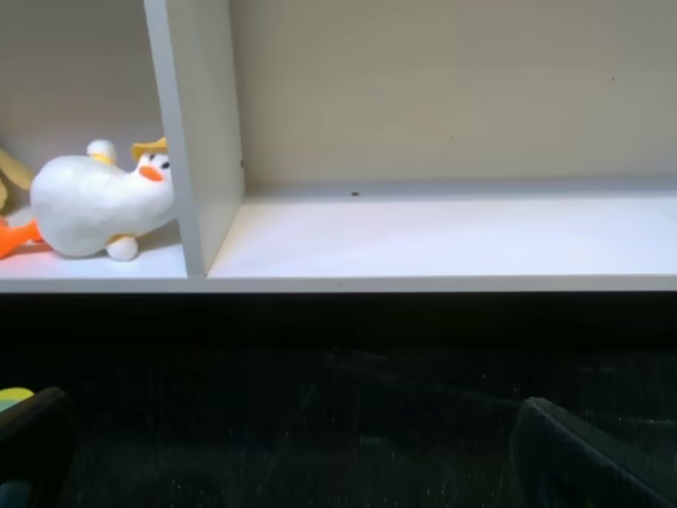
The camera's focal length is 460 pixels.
Prompt: What distance is the point at (26, 21) from the camera at?
1: 40.8cm 2: 20.6cm
Response: 1

Prompt: Which has the lower depth value, the point at (181, 281) or the point at (483, 155)?
1: the point at (483, 155) 2: the point at (181, 281)
Response: 2

Prompt: Do you think the point at (535, 246) or the point at (306, 106) is closer to the camera?
1: the point at (535, 246) 2: the point at (306, 106)
Response: 1

Prompt: What's the straight distance from the point at (483, 155) over to the point at (181, 281)?
1: 33.6cm 2: 73.6cm
Response: 1

